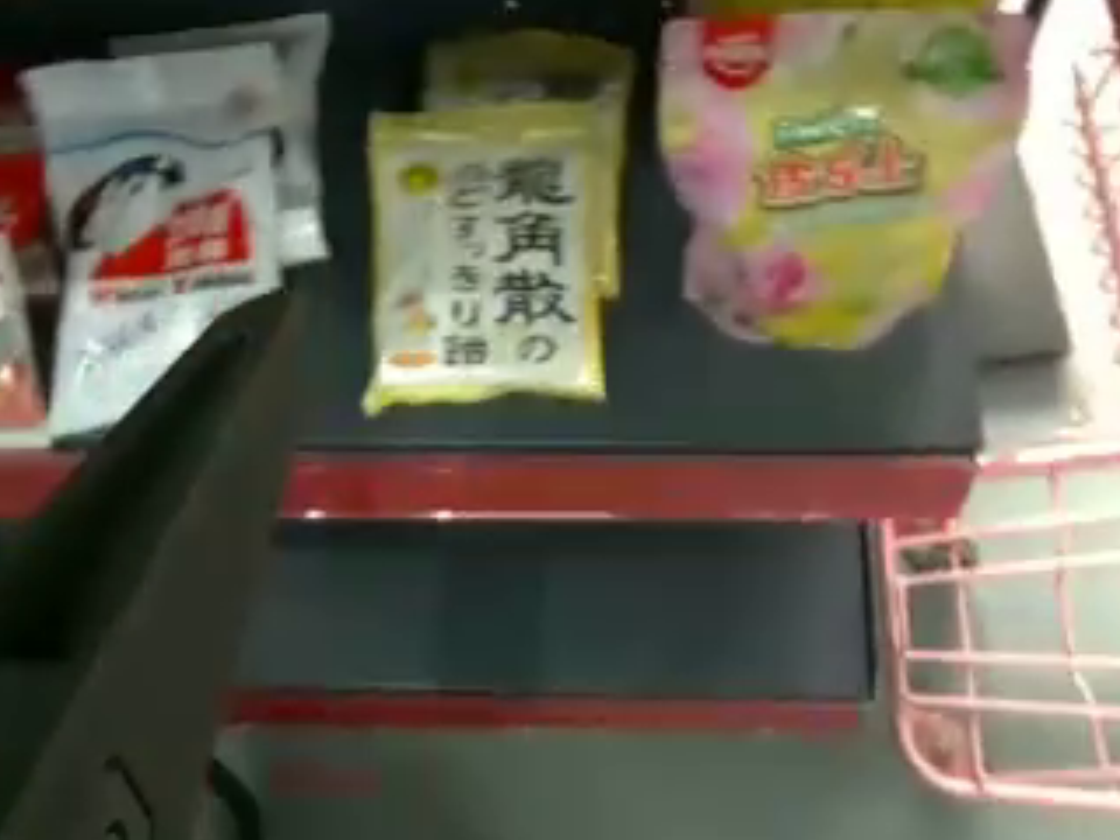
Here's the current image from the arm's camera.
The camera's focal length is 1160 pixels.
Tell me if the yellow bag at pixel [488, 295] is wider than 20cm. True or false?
false
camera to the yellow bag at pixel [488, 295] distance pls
Estimated at 63.8cm.
